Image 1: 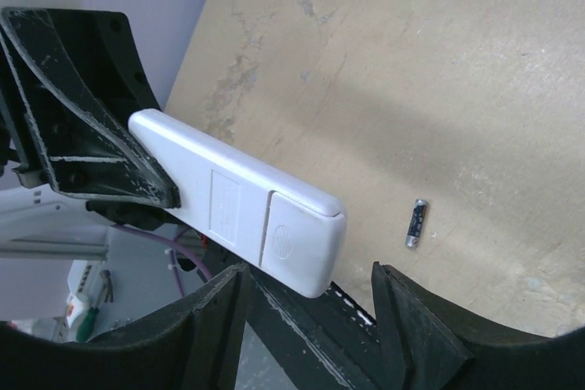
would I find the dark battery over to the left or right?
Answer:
right
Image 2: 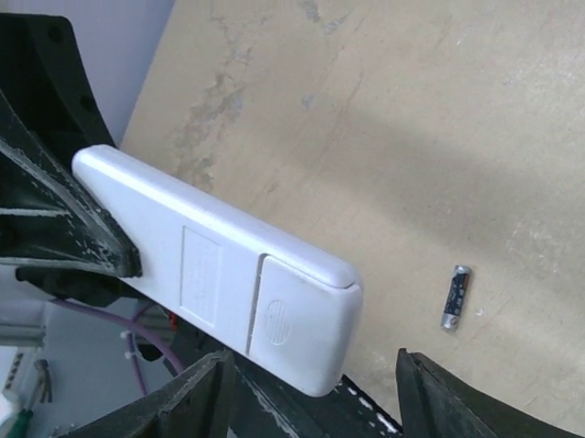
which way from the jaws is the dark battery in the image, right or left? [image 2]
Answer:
right
